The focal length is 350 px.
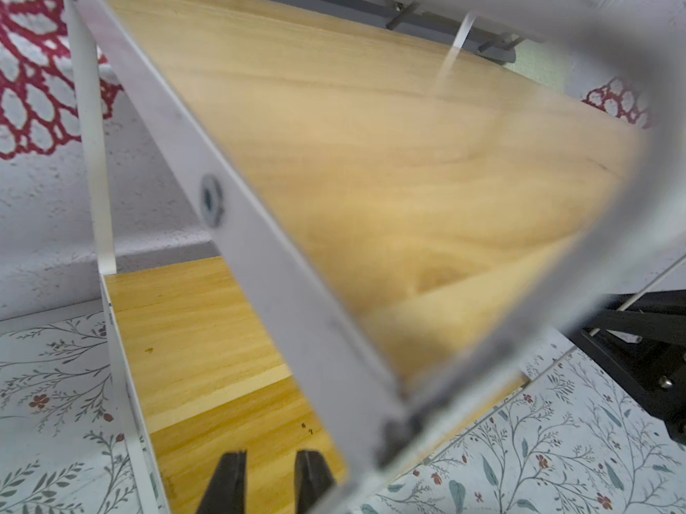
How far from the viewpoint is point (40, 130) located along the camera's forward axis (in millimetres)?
269

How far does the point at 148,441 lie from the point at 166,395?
2.5 cm

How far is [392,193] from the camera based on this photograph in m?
0.077

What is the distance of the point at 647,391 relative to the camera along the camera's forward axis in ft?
0.845

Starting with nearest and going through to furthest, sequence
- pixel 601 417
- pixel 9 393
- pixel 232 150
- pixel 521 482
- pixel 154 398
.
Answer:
pixel 232 150, pixel 154 398, pixel 9 393, pixel 521 482, pixel 601 417

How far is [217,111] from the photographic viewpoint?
7.4 cm

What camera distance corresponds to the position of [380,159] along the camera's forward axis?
0.088 m

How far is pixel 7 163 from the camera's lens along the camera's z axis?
264mm

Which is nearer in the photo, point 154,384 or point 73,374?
point 154,384

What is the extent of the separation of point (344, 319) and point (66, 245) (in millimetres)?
421

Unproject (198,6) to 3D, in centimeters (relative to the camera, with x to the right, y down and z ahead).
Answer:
(-6.6, -10.6, 15.2)

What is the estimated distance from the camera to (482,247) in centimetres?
7.4

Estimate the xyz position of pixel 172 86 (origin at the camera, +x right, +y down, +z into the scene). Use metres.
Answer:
(-0.040, -0.037, 0.076)

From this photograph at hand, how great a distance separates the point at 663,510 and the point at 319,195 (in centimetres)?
66.7

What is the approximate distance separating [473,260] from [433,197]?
0.061ft

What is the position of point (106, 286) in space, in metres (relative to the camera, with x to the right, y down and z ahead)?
(-0.172, 0.020, 0.225)

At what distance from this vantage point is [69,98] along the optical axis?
273 mm

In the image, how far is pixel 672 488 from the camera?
0.538m

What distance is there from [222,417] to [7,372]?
0.890 ft

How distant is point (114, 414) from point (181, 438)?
0.616 ft

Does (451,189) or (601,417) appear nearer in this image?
(451,189)

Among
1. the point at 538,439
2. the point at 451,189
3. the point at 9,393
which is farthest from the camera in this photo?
the point at 538,439

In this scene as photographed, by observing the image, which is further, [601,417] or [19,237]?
[601,417]
